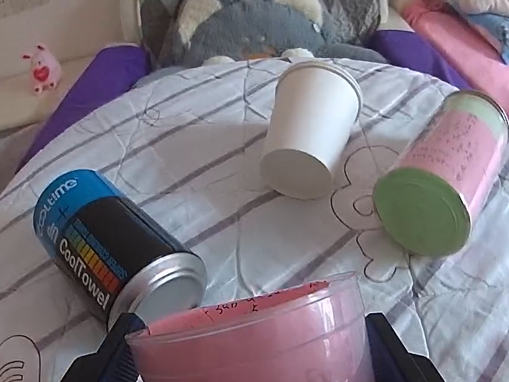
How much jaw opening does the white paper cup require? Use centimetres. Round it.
6
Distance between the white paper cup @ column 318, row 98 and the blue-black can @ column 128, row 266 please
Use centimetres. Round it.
18
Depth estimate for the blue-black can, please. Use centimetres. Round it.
17
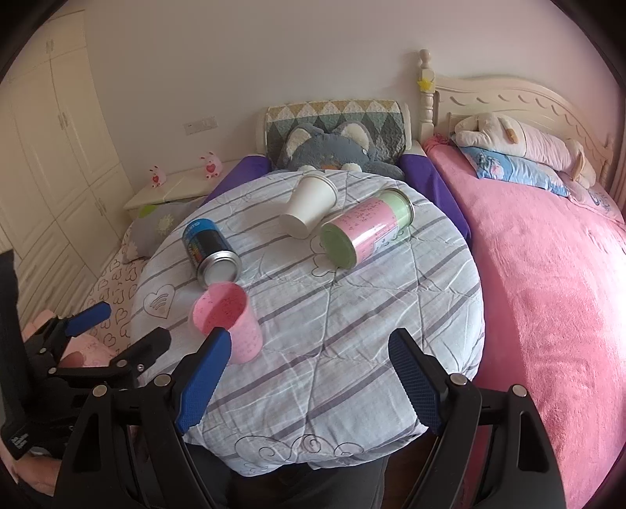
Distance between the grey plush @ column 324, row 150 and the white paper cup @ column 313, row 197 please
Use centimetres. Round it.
68
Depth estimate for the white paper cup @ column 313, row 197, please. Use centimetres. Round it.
36
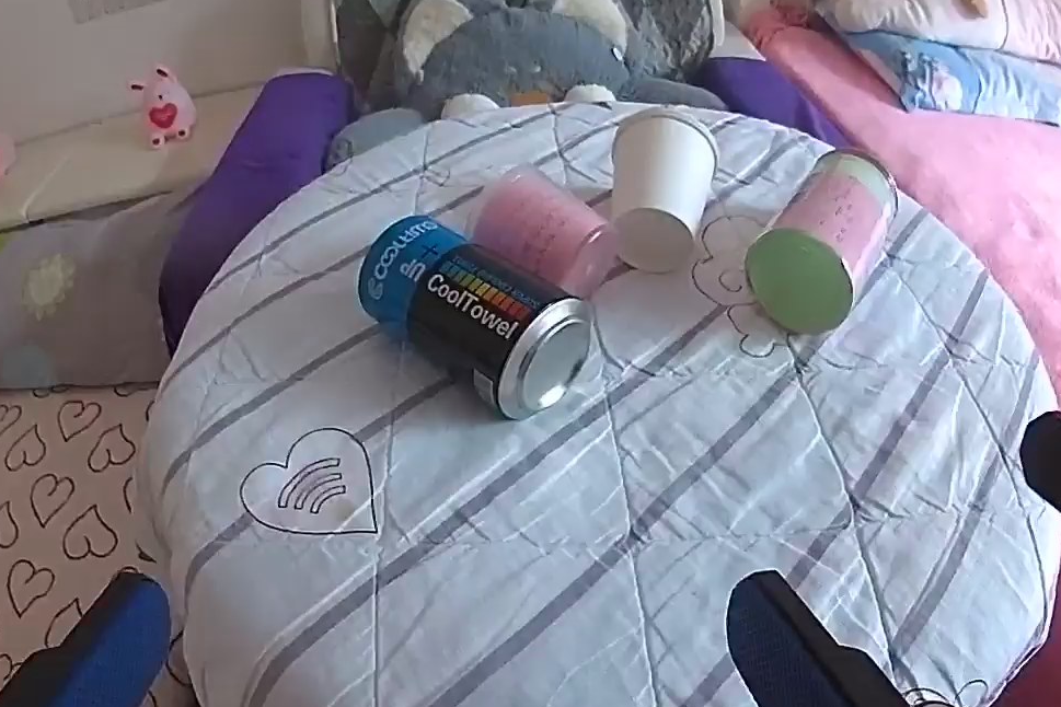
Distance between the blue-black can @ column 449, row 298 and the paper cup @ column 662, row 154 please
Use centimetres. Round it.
18
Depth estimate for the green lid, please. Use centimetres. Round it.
33
